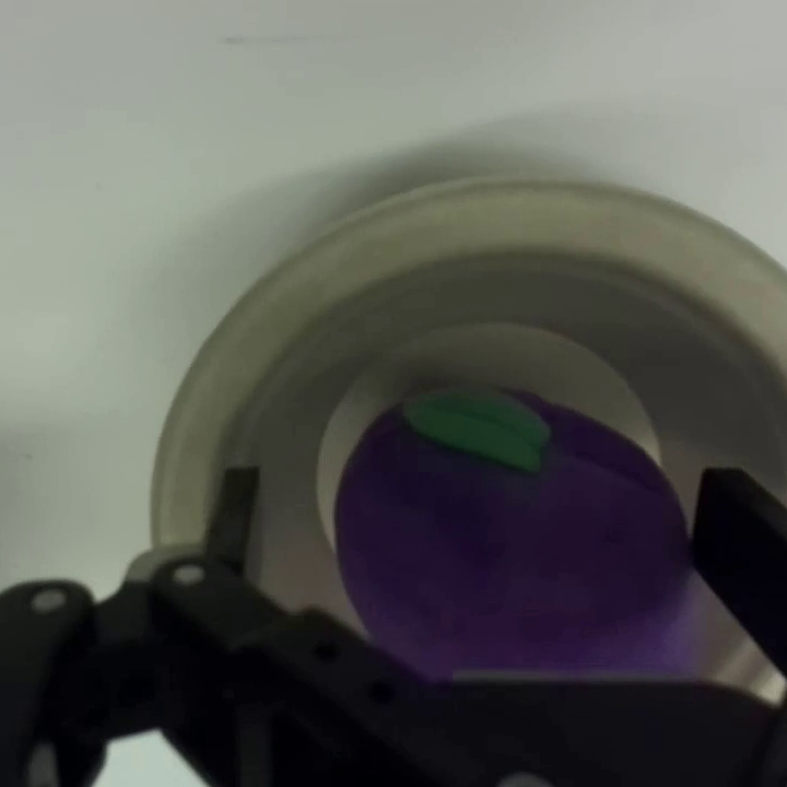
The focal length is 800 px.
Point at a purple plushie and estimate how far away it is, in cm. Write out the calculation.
Position in the image: (518, 566)
Endpoints: (337, 537), (687, 532)
Apparent size = sqrt((687 - 337)^2 + (537 - 532)^2) = 350 px
Physical size ≈ 6.8 cm
Distance = focal length * physical size / apparent size = 800 * 6.8 / 350 = 15.5 cm
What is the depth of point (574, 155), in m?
0.183
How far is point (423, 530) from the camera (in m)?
0.156
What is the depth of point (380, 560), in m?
0.159
